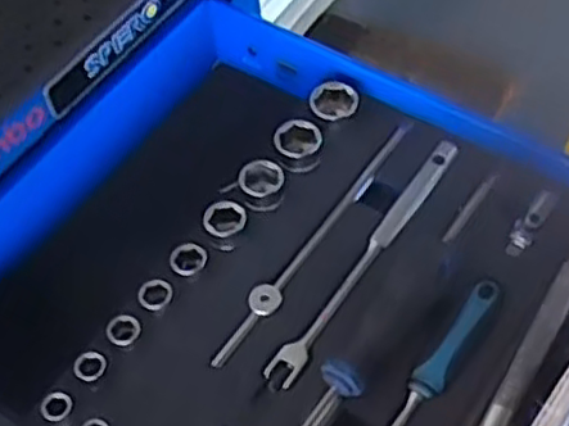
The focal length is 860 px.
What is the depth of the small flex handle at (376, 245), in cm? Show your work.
Opposite edges: (452, 143), (270, 379)
Real size: about 16.9 cm
Size in pixels = sqrt((452 - 270)^2 + (379 - 143)^2) = 298 px
Depth = focal length * real size / size in pixels = 860 * 16.9 / 298 = 48.8 cm
